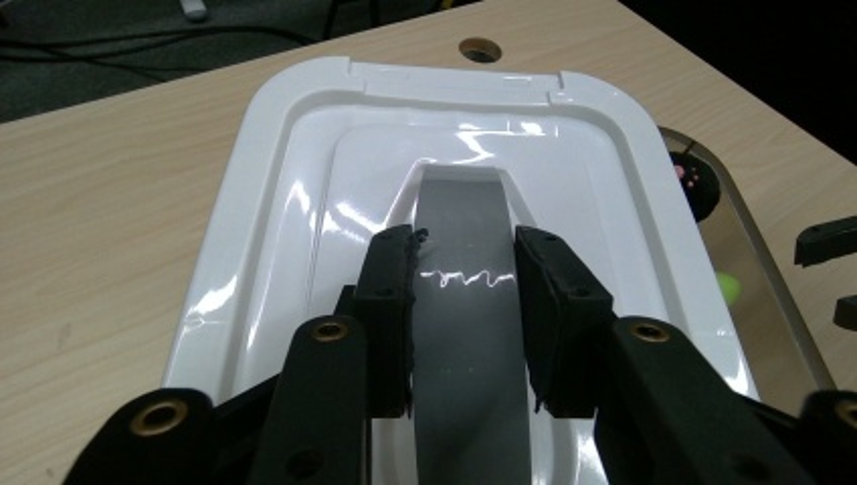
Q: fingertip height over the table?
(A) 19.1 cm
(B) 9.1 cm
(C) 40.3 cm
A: (A)
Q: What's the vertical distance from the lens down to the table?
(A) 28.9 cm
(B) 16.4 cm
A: (A)
